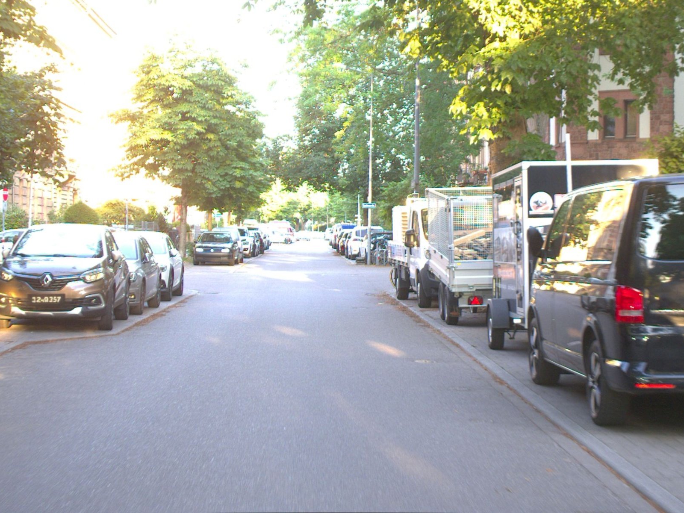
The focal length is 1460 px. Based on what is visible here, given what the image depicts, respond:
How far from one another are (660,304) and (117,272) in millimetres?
12115

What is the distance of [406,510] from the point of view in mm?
8084

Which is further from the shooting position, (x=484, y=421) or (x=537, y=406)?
(x=537, y=406)

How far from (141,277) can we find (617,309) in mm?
15680

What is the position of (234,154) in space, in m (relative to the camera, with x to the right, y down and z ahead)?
(-4.74, -4.50, 64.75)

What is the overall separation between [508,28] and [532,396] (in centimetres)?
1317

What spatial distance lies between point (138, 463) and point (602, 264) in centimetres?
421

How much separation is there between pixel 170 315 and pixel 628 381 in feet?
52.3

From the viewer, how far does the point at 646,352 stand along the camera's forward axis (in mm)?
10705

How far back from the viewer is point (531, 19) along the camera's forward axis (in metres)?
26.9

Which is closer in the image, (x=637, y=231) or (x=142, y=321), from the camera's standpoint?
(x=637, y=231)

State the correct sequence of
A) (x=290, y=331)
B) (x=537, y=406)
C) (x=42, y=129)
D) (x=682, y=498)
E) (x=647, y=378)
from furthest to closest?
1. (x=42, y=129)
2. (x=290, y=331)
3. (x=537, y=406)
4. (x=647, y=378)
5. (x=682, y=498)

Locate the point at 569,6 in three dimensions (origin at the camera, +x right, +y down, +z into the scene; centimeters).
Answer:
(469, -513, 3027)

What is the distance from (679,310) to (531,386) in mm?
3933

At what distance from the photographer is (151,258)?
26.6 meters

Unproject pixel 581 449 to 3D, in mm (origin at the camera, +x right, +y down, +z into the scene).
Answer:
(1728, 1386, 10611)

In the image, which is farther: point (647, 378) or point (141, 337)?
point (141, 337)

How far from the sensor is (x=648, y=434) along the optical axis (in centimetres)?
1103

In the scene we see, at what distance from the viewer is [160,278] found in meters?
26.7

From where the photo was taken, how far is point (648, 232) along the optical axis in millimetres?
10730

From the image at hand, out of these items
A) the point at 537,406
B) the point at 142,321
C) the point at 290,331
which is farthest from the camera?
the point at 142,321

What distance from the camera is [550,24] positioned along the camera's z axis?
27925 mm

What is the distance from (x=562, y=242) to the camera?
1416 centimetres
